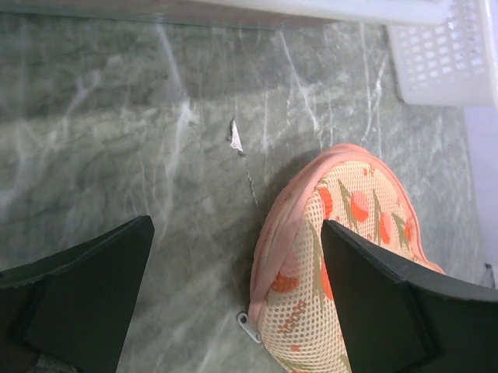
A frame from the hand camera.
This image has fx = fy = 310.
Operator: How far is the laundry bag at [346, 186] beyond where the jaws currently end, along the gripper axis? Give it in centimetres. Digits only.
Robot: 5
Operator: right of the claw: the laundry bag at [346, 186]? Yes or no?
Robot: yes
